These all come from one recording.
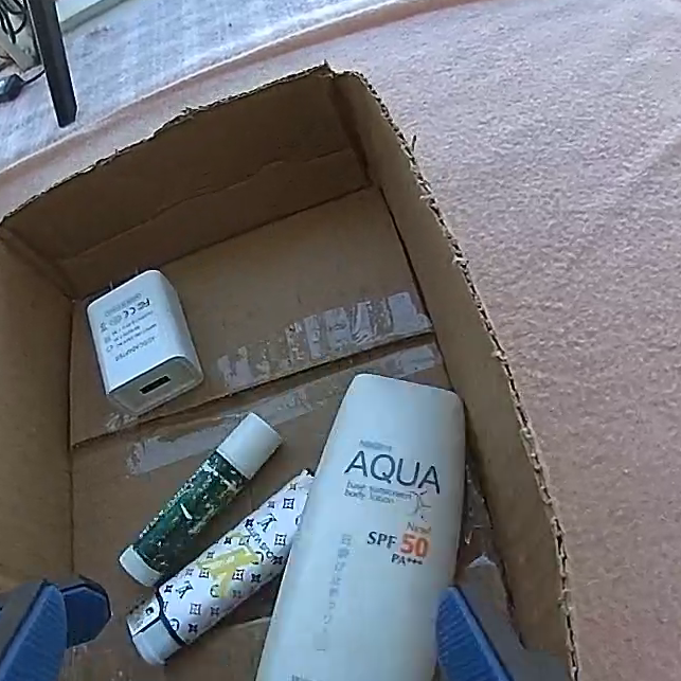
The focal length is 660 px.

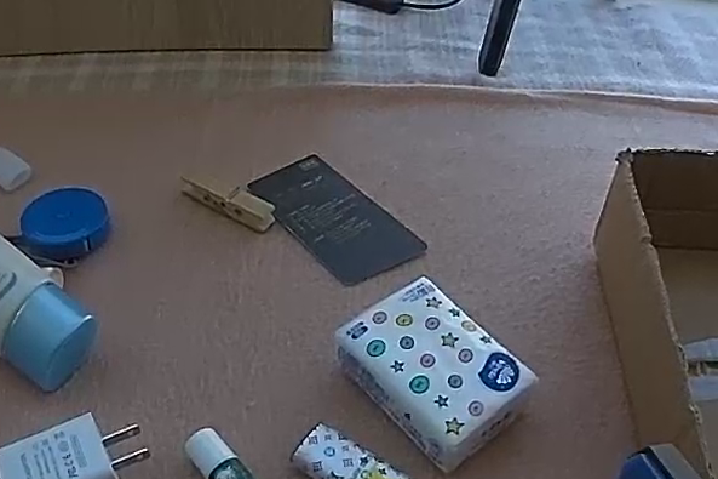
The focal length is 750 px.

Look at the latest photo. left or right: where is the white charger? Left
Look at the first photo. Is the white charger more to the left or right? Left
